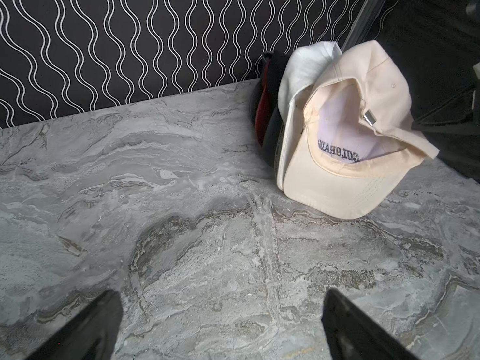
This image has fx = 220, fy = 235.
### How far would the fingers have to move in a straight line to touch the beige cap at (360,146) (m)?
It measures 0.398 meters.

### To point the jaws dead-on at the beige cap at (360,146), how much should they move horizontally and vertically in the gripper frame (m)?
It's 0.247 meters to the right and 0.040 meters down.

